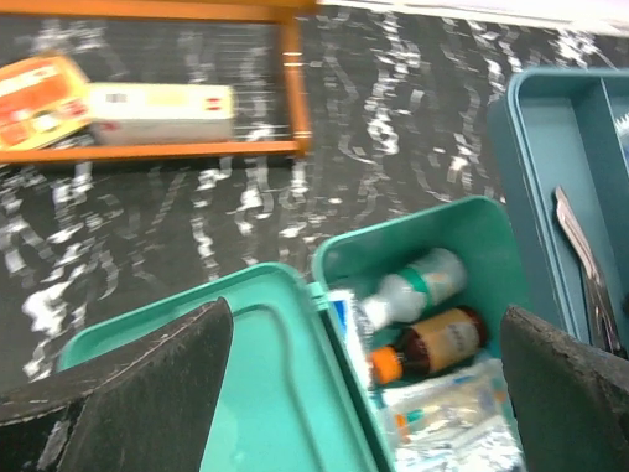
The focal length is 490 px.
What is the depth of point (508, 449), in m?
0.36
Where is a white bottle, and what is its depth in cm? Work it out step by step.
Location: (433, 278)
Endpoints: (368, 317), (462, 263)
Apparent span = √((462 − 368)² + (317 − 263)²) = 108 px
Actual span ≈ 9.5 cm
Depth = focal length × actual span / apparent span = 490 × 9.5 / 108 = 43.1 cm
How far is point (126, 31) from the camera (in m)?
0.48
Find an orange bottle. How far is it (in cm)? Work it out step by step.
Location: (433, 345)
Endpoints: (373, 369), (484, 324)
Apparent span = √((484 − 373)² + (369 − 324)²) = 120 px
Actual span ≈ 10.3 cm
Depth = focal length × actual span / apparent span = 490 × 10.3 / 120 = 42.1 cm
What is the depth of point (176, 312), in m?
0.32
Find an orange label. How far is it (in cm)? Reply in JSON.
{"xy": [35, 104], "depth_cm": 41.6}
